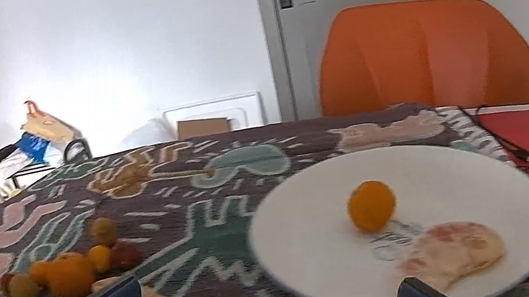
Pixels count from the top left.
[INFO] the orange at pixel (373,199) breadth: 3.6 cm
[INFO] camera range to the yellow-green fruit at pixel (24,290): 28.6 cm
[INFO] lens-to-orange at pixel (373,199) distance: 28.1 cm
[INFO] the white plate distance to camera: 28.7 cm
